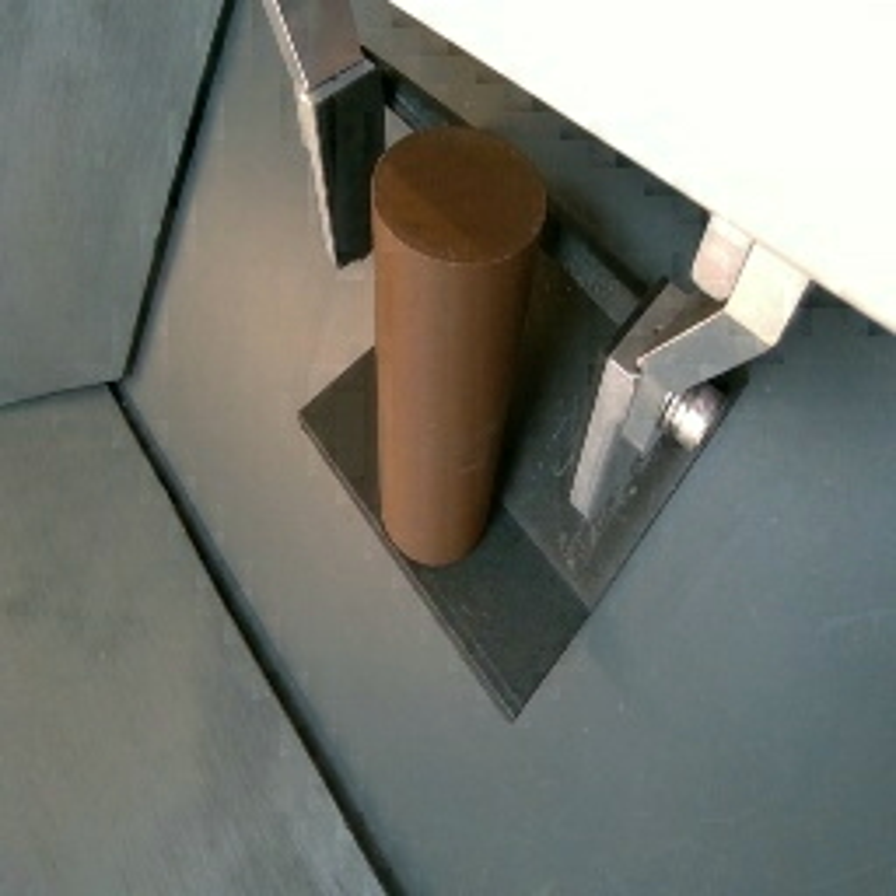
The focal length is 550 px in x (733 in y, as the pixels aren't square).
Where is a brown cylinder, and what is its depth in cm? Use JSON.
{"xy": [460, 211], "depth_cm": 12.0}
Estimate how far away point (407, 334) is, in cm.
12.9
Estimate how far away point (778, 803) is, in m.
0.171
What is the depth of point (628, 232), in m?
0.183
